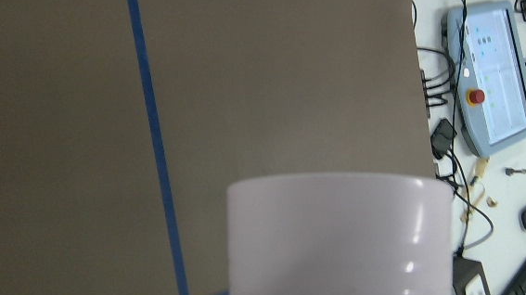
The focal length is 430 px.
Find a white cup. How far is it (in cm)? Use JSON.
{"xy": [340, 255], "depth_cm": 10.7}
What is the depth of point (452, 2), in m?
0.796
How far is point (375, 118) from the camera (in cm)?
59.5
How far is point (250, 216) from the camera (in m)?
0.116
